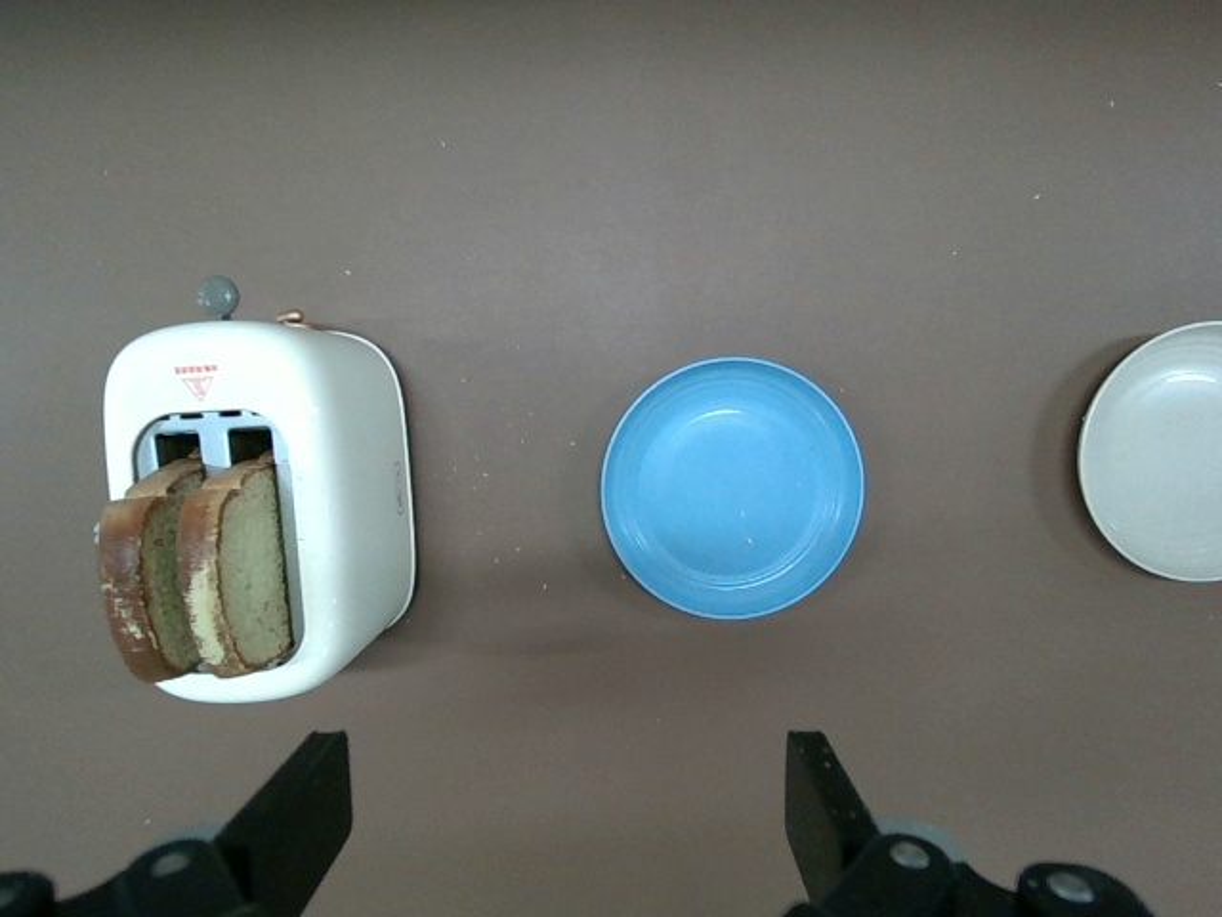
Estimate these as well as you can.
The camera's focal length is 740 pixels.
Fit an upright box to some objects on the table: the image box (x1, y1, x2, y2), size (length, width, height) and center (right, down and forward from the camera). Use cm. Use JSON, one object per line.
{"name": "blue plate", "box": [601, 357, 865, 619], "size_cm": [19.4, 19.4, 1.8], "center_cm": [9.2, 2.4, 57.0]}

